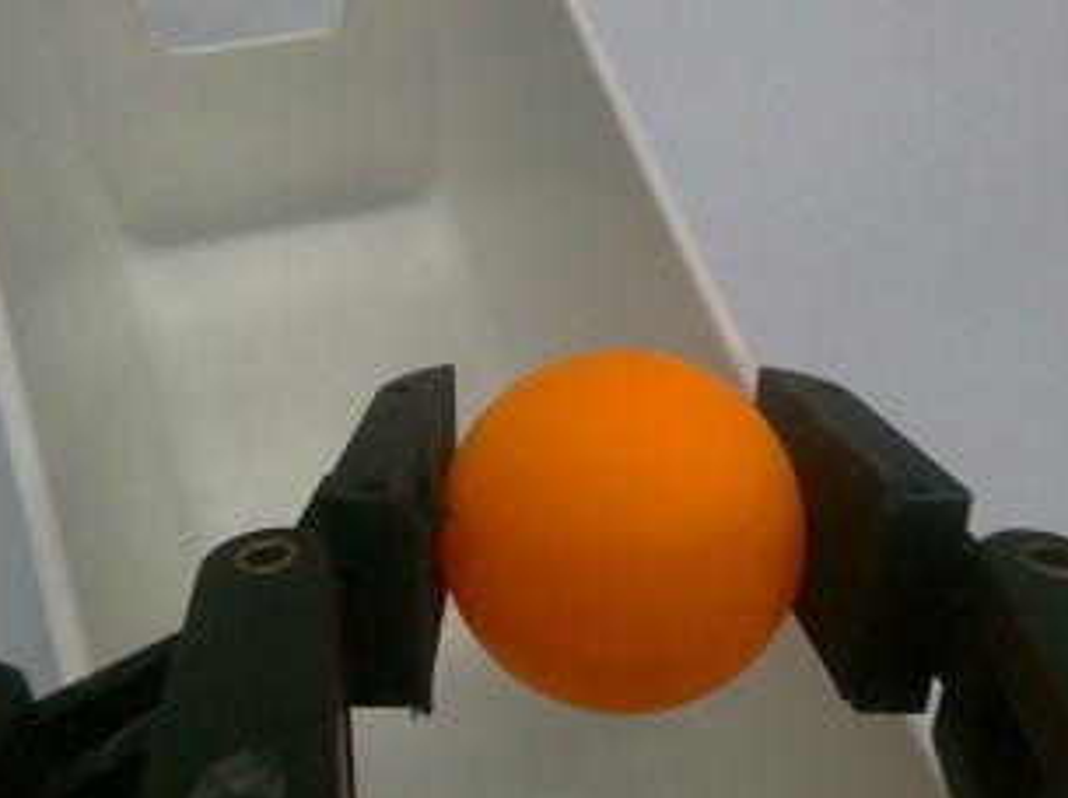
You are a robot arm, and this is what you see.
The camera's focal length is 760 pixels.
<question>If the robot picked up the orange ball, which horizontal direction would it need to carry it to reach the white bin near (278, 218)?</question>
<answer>Left.</answer>
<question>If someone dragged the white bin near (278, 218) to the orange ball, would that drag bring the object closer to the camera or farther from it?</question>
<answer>Closer.</answer>
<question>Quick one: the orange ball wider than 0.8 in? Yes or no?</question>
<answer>Yes.</answer>
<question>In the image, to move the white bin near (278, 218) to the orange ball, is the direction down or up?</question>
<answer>Down.</answer>
